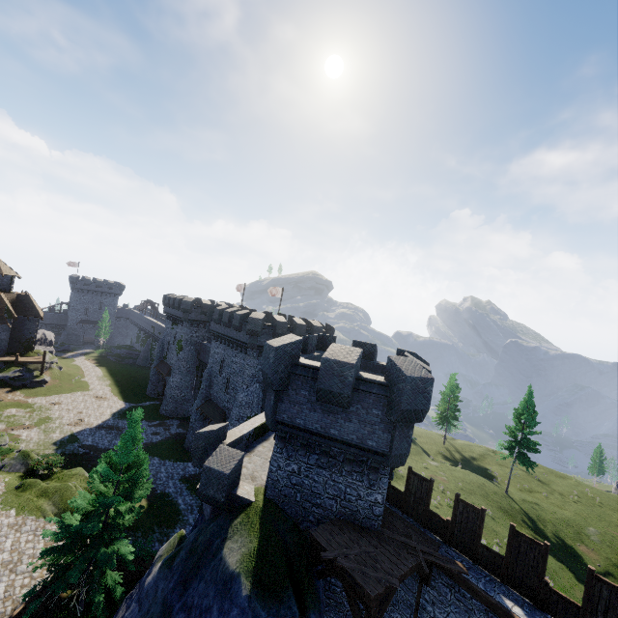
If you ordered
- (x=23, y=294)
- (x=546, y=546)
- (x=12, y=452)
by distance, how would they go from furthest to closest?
(x=23, y=294) > (x=12, y=452) > (x=546, y=546)

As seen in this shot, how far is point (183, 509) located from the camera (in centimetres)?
2638

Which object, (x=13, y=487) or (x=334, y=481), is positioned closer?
(x=334, y=481)

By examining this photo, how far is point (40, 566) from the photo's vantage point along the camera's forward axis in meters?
16.1

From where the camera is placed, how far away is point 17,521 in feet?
64.2

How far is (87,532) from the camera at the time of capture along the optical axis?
14898 mm

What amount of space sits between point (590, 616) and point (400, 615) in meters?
6.39

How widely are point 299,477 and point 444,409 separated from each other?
2172 inches

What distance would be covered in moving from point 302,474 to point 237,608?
459 cm

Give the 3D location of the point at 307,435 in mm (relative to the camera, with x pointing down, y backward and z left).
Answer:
(5223, -12711, 60)

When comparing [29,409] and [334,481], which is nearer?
[334,481]

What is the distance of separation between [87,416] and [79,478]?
1884 cm

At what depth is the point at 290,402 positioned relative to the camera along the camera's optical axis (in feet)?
42.5

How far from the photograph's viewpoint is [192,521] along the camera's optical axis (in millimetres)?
25172

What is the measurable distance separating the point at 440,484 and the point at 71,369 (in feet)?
210

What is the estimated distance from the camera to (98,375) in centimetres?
5691

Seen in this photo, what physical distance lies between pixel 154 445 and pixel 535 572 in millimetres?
37110

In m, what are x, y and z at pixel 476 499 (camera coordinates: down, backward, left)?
(23.94, -38.78, -21.03)

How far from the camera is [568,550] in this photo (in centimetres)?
3481

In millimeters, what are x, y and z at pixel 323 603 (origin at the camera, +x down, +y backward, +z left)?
(10218, -10703, -485)

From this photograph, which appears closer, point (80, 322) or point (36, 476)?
point (36, 476)

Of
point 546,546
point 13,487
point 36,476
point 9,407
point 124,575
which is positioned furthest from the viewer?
point 9,407

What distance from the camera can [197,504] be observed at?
1078 inches
